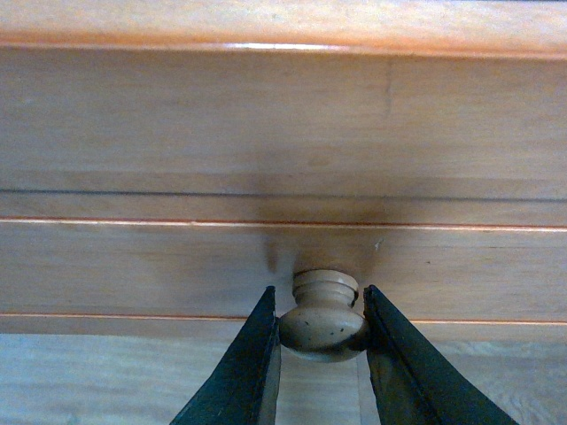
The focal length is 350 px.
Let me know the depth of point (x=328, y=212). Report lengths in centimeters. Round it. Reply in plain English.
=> Somewhere near 7 cm.
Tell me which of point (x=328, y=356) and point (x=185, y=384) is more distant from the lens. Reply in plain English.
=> I think point (x=185, y=384).
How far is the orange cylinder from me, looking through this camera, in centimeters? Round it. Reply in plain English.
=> I don't see any orange cylinder in this image.
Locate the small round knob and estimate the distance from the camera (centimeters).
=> (x=324, y=318), 8 cm
